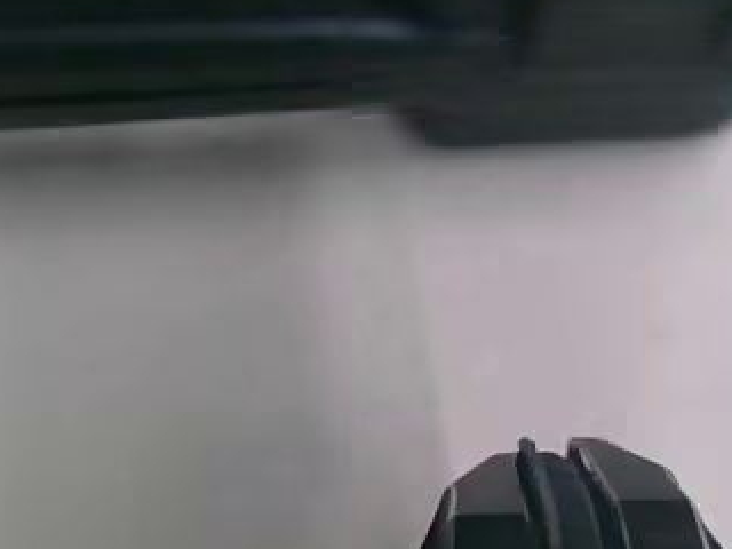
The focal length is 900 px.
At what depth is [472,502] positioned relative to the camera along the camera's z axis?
0.072 m

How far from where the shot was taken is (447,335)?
0.504ft

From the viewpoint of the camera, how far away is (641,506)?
0.225ft

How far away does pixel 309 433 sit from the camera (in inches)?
5.85

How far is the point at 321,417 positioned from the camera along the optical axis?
150 millimetres

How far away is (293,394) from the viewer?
15.1 centimetres

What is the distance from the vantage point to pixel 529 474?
0.077m
